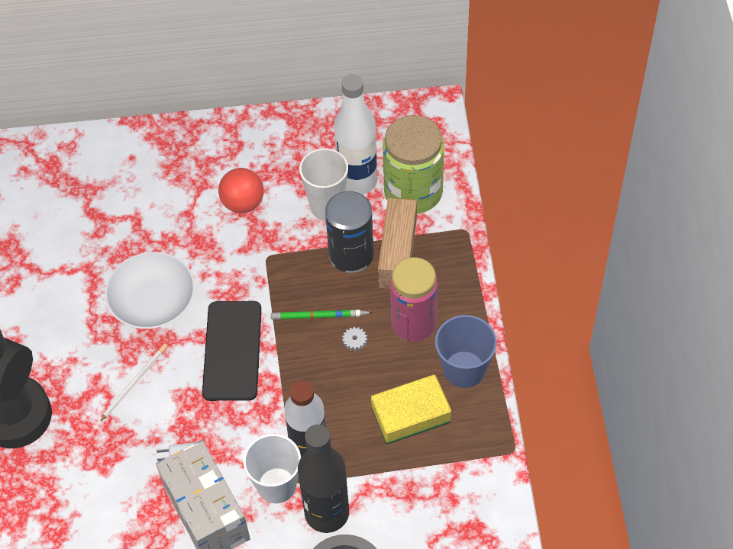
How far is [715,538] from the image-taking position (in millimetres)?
2261

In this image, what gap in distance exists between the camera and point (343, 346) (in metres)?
2.121

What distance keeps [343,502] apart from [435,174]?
0.521 metres

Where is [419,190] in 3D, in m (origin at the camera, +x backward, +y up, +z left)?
(-2.181, 0.123, -0.078)

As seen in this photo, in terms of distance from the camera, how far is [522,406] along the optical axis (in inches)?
122.73

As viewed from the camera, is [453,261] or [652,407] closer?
[453,261]

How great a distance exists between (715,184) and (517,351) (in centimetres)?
117.7

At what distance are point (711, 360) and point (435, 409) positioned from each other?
0.441 meters

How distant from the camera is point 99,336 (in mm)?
2141

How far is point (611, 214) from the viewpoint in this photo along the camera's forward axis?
3367 millimetres

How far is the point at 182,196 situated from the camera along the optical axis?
7.441 feet

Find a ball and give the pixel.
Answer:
(240, 190)

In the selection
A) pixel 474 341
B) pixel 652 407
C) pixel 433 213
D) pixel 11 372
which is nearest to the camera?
pixel 11 372

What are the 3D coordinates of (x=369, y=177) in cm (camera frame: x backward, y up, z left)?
(-223.1, 14.5, -0.4)

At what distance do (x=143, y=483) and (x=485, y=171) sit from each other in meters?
1.622

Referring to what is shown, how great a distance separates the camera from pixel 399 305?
2.043 meters

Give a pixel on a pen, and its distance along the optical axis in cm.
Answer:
(318,314), 213.9 cm

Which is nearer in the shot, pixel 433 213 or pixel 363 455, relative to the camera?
pixel 363 455

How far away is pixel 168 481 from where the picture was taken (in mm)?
1930
